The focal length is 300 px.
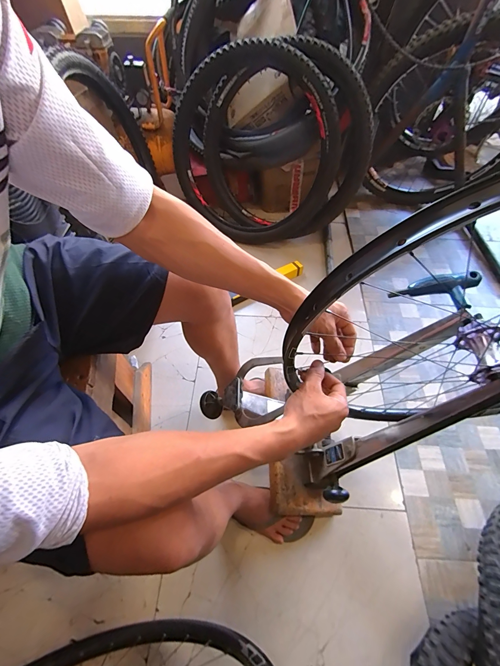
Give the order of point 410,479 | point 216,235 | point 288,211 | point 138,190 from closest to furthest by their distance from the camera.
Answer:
point 138,190
point 216,235
point 410,479
point 288,211

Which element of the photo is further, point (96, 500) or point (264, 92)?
point (264, 92)

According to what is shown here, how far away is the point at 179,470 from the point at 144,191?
0.307 meters

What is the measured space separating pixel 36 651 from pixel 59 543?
0.653 metres

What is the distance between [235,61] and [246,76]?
2.12 inches

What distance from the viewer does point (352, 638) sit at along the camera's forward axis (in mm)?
631

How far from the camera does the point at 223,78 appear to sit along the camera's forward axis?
107.6cm

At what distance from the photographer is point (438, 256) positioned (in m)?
1.277

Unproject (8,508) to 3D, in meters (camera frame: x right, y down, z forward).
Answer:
(-0.169, 0.123, 0.208)

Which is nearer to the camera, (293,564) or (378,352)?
(378,352)

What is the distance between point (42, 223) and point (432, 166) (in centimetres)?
182.7

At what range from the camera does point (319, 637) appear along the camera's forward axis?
635mm

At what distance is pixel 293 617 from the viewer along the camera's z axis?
65.4 cm

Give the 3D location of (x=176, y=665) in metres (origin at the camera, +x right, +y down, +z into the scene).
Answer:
(-0.149, 0.674, 0.599)

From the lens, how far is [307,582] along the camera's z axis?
0.691 m

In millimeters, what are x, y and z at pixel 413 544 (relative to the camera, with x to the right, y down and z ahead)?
(402, 519, 727)

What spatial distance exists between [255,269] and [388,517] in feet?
2.447

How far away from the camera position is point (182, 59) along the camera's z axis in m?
1.181

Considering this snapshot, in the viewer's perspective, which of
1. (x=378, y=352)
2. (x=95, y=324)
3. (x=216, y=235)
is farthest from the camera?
(x=378, y=352)

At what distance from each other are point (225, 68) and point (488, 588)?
160.5 cm

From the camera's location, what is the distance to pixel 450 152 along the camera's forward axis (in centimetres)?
137.9

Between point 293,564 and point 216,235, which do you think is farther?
point 293,564

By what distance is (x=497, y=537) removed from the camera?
0.624 m
